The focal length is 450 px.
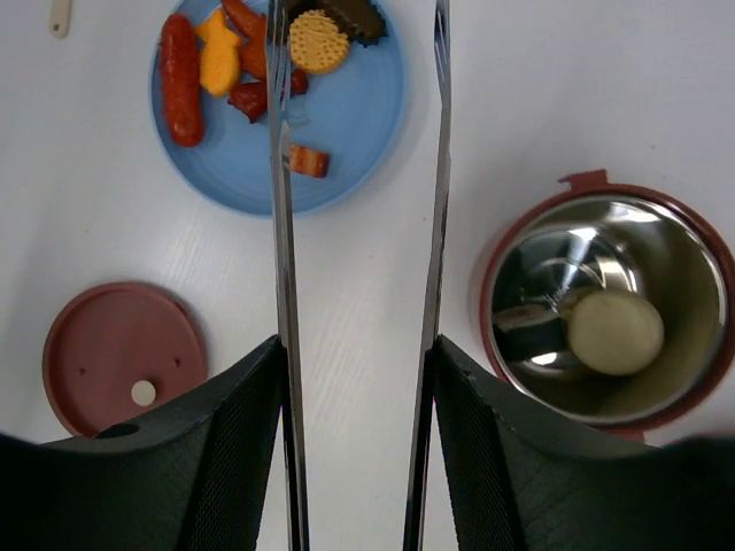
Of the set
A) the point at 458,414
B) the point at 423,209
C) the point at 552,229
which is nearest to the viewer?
the point at 458,414

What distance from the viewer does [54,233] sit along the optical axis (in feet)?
1.26

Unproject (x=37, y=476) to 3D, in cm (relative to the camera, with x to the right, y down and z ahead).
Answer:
(-2.9, 1.7, 3.9)

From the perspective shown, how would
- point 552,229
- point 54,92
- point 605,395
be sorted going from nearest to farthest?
point 605,395
point 552,229
point 54,92

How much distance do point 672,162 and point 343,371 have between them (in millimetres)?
298

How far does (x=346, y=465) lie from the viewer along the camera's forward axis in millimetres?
366

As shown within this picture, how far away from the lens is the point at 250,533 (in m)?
0.10

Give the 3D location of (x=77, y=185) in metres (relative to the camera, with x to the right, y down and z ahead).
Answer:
(-0.247, -0.080, 0.380)

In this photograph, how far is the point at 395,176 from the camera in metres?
0.35

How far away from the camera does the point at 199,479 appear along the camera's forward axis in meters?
0.07

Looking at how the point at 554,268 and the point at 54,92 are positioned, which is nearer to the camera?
the point at 554,268

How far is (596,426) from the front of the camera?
261mm

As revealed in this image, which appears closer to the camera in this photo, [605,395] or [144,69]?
[605,395]

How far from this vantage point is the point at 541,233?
0.33m

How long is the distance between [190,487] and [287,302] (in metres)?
0.30

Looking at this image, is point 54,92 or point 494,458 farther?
point 54,92

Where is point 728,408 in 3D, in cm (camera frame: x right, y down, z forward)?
(27.4, 9.8, 33.7)

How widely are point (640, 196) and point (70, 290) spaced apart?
43.4cm

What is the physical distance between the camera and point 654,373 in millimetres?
288

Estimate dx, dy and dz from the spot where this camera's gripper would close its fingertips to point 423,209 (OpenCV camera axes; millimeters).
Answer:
(47, -75, 205)

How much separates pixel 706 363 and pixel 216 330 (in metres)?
0.34

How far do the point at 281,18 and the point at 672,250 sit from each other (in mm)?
320

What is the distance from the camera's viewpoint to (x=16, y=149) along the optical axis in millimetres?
384

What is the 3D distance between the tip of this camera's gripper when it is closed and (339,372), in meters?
0.22

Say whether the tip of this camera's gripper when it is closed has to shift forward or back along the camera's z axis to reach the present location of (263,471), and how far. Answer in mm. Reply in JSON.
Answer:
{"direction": "back", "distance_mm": 38}

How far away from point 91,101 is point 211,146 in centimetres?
11.6

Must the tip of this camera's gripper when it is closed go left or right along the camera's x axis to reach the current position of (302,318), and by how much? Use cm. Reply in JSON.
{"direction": "left", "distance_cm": 4.9}
